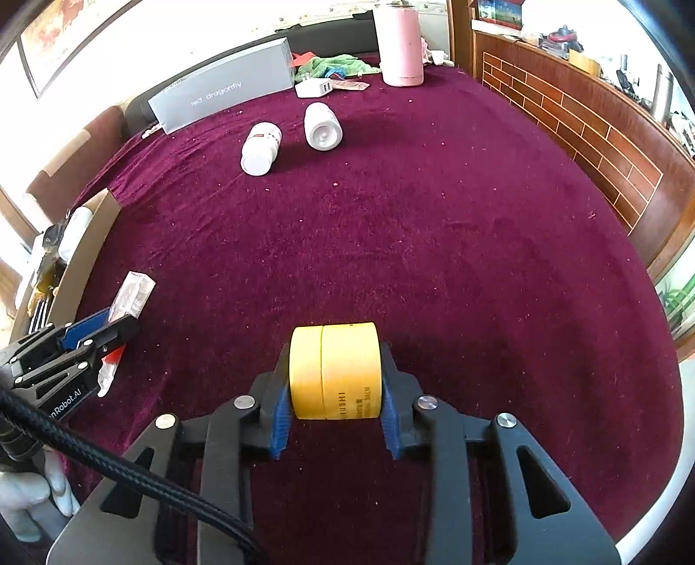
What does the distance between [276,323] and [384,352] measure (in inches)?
2.60

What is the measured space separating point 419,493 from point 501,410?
0.054 m

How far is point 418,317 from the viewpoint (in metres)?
0.132

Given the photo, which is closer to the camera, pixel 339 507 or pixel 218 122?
pixel 339 507

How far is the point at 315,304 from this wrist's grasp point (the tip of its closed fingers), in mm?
34

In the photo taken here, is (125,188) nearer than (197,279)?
No

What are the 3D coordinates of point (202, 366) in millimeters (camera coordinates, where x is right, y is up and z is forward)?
(-76, -47, 138)

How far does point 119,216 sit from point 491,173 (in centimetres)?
43.6

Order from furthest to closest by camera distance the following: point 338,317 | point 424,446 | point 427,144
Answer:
point 427,144 → point 338,317 → point 424,446

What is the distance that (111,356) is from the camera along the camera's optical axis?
141 millimetres

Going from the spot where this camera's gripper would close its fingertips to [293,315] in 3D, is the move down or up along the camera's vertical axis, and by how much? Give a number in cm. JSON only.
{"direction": "up", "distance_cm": 2.0}

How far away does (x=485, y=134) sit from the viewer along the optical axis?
218mm

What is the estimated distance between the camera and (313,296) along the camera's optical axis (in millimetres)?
151

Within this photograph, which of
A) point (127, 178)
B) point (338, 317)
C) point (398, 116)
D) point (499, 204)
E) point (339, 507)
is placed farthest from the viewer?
point (127, 178)

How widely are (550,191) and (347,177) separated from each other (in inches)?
7.06

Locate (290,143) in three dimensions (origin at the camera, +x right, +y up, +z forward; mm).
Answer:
(-47, 153, 257)

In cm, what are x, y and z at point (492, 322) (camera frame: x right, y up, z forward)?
(8.3, -1.9, 12.2)

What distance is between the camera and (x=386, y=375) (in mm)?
92

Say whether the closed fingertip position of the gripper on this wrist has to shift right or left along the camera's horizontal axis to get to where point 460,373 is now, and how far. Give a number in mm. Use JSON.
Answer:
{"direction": "right", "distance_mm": 59}

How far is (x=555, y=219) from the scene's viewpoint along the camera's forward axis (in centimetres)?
14.8

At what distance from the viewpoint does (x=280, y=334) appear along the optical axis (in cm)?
14.2

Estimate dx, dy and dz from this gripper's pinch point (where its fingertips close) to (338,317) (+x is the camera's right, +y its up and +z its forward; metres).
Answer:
(0.001, 0.020, 0.011)

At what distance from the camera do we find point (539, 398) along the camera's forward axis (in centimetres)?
9.5

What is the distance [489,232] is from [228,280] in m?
0.175

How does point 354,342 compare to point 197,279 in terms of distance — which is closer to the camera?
point 354,342

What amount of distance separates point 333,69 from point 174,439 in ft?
1.782

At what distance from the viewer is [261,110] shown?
1.149 feet
